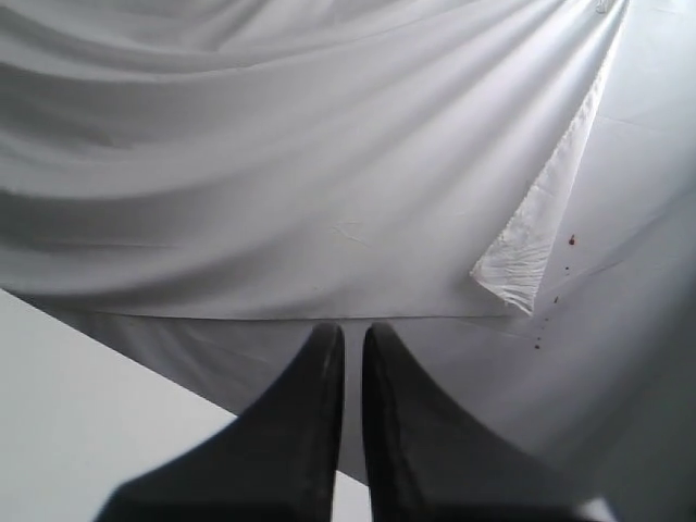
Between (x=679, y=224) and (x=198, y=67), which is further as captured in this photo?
(x=198, y=67)

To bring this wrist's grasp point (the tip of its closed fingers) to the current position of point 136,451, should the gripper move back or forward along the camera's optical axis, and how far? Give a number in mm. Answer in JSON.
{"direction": "forward", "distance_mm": 563}

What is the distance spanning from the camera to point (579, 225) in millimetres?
1134

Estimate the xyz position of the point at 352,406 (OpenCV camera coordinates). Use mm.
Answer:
(14, 413, 1325)

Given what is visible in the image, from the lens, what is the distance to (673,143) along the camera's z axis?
107.1 cm

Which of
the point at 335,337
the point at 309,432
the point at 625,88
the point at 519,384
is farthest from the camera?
the point at 519,384

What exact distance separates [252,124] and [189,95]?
174 millimetres

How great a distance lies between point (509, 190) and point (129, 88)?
36.76 inches

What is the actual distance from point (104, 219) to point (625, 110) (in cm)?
124.7

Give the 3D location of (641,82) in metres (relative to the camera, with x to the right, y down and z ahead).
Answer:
(0.580, -0.309, 1.068)

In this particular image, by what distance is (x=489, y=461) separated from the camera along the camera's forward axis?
6.4 cm

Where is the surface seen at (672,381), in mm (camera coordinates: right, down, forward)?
(676, 296, 1125)

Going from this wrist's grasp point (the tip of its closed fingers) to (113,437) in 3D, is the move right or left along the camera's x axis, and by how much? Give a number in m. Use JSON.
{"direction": "left", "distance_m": 0.302}

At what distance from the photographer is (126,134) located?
1367 mm

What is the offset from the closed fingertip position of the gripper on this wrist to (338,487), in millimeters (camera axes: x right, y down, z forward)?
(-13, 310, 624)

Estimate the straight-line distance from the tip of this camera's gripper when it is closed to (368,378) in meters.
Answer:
0.015

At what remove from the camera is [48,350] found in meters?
0.833

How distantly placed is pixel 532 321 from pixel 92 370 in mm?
876

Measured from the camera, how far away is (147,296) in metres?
1.422

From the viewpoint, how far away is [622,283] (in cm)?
113.2

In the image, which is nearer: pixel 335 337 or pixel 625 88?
pixel 335 337

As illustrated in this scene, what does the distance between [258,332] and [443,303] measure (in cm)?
47.9

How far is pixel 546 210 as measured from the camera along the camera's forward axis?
1.121 m

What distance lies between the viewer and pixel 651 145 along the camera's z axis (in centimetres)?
108.0

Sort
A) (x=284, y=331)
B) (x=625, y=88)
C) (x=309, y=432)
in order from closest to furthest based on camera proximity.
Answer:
(x=309, y=432)
(x=625, y=88)
(x=284, y=331)

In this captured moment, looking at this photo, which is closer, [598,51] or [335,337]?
[335,337]

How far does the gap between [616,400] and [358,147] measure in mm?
782
